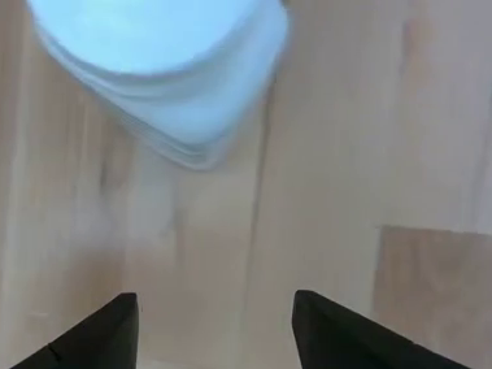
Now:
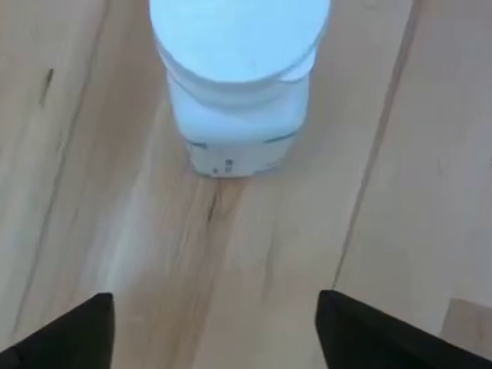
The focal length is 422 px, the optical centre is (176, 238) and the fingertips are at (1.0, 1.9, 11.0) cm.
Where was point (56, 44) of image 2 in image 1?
out of view
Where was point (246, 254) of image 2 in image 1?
[150, 222]
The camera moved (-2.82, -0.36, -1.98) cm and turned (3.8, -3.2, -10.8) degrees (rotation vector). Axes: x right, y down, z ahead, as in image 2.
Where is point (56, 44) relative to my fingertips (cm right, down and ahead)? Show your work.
Match in image 1: out of view, so can't triangulate
Depth ≈ 18.1 cm
Right of the camera = (x − centre x) × depth / focal length = (56 − 176) × 18.1 / 422 = -5.1 cm
Down from the camera = (y − centre y) × depth / focal length = (44 − 238) × 18.1 / 422 = -8.3 cm
From the fingertips = (right, down, depth) − fingertips = (-5.1, -8.3, 18.1) − (1.0, 1.9, 11.0) = (-6.1, -10.2, 7.1) cm
Between the fingers? no
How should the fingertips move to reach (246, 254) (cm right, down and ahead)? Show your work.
Match in image 1: (150, 222)
Lens distortion: small
With the camera's turn undone = (150, 222) rotated by (-3.8, 3.2, 10.8) degrees = (174, 247)
Disparity in x = 174 − 246 = -72 px
Pixels from centre = 174 − 176 = -2 px
Depth = (focal length × move right − pixels from centre × move ahead) / disparity = (422 × (-2.82) − (-2) × (-1.98)) / (-72) = (-1190.04 − 3.96) / (-72) = -1194 / (-72) = 16.6 cm
Right of the camera = (x − centre x) × depth / focal length = (246 − 176) × 16.6 / 422 = 2.8 cm
Down from the camera = (y − centre y) × depth / focal length = (254 − 238) × 16.6 / 422 = 0.6 cm
From the fingertips = (right, down, depth) − fingertips = (2.8, 0.6, 16.6) − (1.0, 1.9, 11.0) = (1.8, -1.3, 5.6) cm
Between the fingers? no
